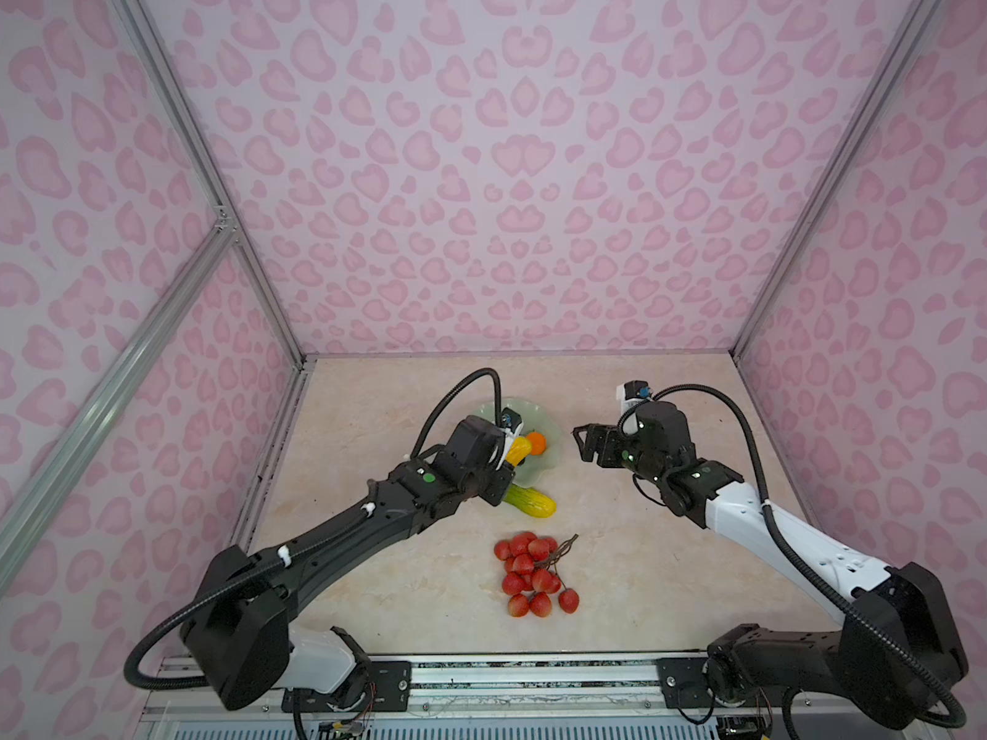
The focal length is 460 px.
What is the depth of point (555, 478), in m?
0.99
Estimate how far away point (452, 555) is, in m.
0.89
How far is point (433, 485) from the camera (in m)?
0.58
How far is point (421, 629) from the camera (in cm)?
81.0
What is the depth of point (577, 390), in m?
1.16
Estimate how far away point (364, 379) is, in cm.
120.2
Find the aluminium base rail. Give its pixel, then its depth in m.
(601, 687), 0.758 m
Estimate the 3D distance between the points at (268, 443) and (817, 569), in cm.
109.1
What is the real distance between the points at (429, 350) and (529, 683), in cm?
81.5
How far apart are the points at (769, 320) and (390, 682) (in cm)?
114.4
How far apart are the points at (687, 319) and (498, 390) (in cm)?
73.3
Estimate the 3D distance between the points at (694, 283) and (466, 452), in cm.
79.7
